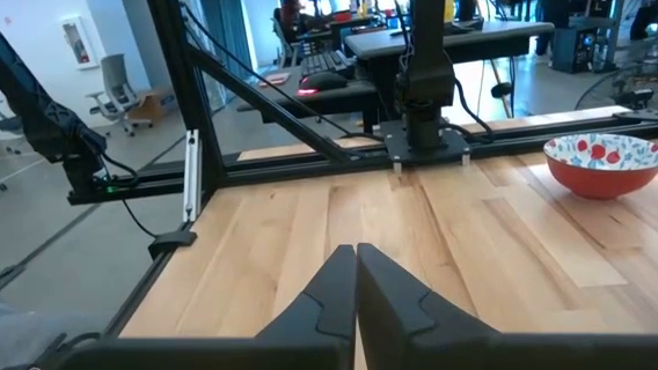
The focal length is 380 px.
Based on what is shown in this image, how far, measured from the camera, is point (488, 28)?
0.95 metres

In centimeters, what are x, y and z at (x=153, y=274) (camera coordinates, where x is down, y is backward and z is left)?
(10.5, -43.0, 20.5)

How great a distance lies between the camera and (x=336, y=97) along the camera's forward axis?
35.55 inches

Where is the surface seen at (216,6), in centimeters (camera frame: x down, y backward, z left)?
(-220.9, -465.6, 139.5)

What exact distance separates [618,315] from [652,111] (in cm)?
51.9

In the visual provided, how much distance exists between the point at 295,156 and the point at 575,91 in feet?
11.46

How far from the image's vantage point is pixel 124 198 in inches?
25.57

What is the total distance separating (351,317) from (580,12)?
5.21 metres

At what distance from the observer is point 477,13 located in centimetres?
120.1

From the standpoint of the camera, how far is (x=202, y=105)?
582 millimetres

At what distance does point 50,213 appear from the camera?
271.6 centimetres

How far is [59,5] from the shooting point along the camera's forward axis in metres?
3.91

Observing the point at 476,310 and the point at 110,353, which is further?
the point at 476,310

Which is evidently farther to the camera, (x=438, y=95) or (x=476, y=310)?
(x=438, y=95)

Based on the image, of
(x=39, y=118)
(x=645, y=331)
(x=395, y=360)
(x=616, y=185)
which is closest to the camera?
(x=395, y=360)

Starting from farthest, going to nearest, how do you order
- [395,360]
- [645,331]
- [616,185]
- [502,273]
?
1. [616,185]
2. [502,273]
3. [645,331]
4. [395,360]

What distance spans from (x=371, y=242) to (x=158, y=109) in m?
4.63

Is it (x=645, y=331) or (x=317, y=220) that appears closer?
(x=645, y=331)

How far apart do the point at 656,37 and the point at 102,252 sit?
505.4 cm

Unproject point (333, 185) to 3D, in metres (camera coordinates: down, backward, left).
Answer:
(0.001, -0.581, -0.006)

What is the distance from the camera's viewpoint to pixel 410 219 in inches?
18.31

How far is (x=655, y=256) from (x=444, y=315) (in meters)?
0.41

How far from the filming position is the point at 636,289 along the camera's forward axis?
31.9 cm
